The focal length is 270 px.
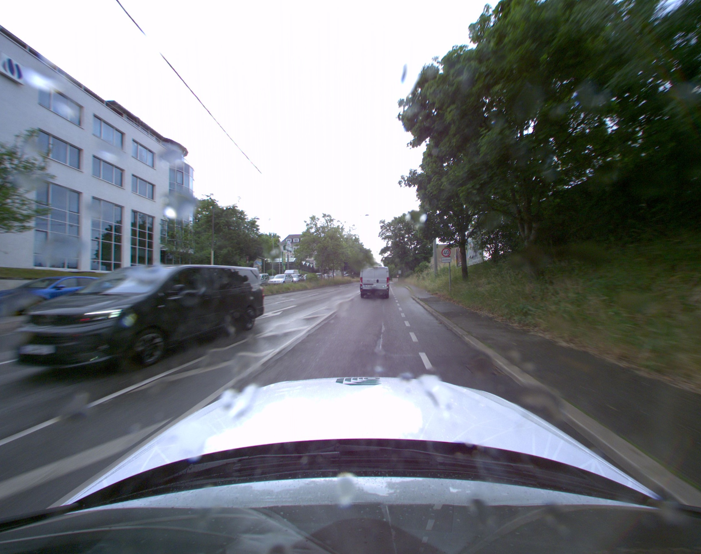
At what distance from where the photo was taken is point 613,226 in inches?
330

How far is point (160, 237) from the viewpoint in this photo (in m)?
28.3

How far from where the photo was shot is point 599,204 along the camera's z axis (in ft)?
26.3

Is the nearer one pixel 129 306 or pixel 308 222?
pixel 129 306

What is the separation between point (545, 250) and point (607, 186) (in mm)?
5166

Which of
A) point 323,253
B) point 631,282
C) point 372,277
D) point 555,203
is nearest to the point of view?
point 631,282

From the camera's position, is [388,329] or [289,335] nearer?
[289,335]

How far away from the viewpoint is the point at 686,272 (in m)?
5.13

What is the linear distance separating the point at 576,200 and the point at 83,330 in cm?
1285

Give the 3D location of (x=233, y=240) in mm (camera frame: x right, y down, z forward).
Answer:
(-16697, -5138, 38309)

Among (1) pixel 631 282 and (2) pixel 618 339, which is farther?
(1) pixel 631 282

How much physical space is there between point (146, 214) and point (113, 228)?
415 centimetres

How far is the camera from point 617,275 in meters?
6.31

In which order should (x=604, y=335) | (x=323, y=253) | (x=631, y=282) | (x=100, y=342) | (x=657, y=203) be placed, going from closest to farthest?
(x=100, y=342) → (x=604, y=335) → (x=631, y=282) → (x=657, y=203) → (x=323, y=253)

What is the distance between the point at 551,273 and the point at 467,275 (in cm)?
732

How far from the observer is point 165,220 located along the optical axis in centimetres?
3028

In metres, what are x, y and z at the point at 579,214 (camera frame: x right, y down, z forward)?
(7.37, -1.98, 8.51)

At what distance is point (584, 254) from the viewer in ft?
27.5

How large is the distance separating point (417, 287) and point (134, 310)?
27.6 metres

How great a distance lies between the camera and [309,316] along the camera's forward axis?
9972 millimetres

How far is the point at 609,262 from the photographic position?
25.1 feet

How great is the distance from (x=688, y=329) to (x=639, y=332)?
1.76ft

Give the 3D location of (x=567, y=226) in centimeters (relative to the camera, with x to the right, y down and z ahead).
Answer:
(937, -215, 1147)
